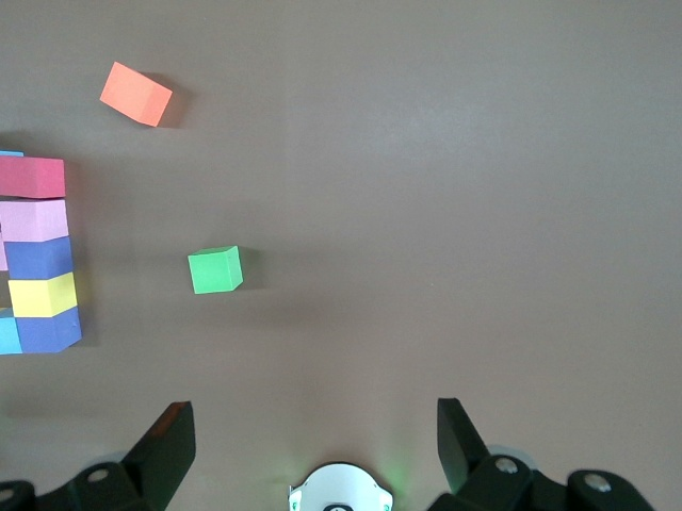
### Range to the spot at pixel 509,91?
Approximately 61.5 cm.

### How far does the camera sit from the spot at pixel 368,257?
Looks like 67.1 cm.

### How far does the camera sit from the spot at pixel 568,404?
It's about 71.1 cm away.

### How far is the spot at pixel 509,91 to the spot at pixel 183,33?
They're about 49.7 cm apart.

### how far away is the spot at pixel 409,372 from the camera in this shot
I'd say 70.8 cm.

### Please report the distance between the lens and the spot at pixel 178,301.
Depth: 69.6 cm.

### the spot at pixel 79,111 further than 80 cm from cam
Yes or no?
No

